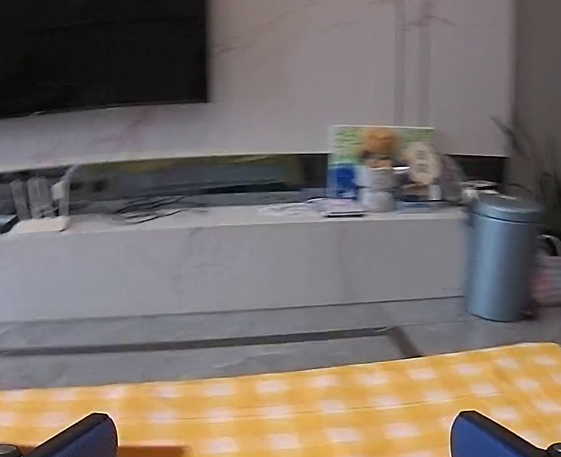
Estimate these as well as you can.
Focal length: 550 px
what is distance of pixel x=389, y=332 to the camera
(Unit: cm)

158.0 centimetres.

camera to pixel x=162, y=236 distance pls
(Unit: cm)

164.0 centimetres.

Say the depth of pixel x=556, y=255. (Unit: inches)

69.8 inches.

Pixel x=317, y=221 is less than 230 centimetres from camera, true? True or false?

True.

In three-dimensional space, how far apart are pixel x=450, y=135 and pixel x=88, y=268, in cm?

134.6 centimetres.

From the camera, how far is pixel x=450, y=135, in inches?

76.3 inches.

